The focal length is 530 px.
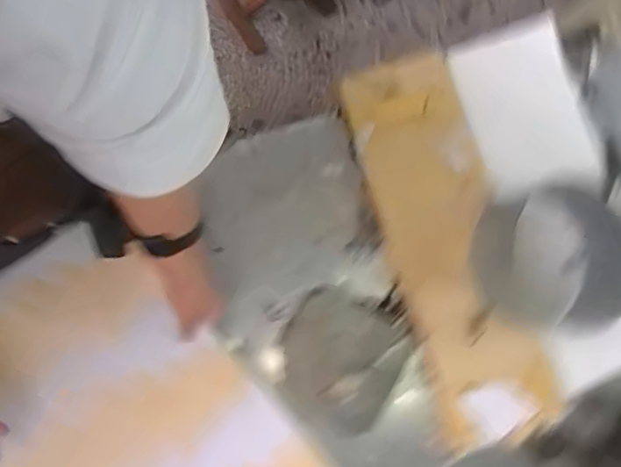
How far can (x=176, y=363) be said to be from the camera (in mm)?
624

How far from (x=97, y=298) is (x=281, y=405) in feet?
0.835

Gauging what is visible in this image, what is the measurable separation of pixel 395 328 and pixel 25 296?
439mm

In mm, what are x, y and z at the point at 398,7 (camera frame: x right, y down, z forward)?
(234, -600, 1394)

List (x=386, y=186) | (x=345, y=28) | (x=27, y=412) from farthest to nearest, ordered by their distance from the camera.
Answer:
(x=345, y=28) > (x=386, y=186) > (x=27, y=412)

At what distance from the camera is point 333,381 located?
63.6cm

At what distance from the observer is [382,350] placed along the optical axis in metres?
0.635

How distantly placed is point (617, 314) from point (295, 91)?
0.965 meters

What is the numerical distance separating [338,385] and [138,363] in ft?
0.787

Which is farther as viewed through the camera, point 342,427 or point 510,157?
point 510,157

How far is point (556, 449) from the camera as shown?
687mm

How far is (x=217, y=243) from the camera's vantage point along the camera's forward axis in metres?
0.657

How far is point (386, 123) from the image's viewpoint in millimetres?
700

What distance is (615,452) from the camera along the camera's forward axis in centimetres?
68.3

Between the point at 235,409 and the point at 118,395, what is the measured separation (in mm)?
137

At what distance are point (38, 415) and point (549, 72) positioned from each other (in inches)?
30.71

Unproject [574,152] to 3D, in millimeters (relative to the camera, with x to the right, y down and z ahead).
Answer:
(357, -110, 712)

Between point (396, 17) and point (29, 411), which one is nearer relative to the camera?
point (29, 411)

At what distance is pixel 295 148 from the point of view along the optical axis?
2.215 feet

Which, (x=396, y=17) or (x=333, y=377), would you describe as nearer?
(x=333, y=377)

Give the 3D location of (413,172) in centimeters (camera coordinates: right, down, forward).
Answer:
(13.7, -8.1, 70.0)

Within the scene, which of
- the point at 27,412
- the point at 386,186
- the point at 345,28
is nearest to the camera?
the point at 27,412

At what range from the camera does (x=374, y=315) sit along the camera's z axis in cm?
64.1
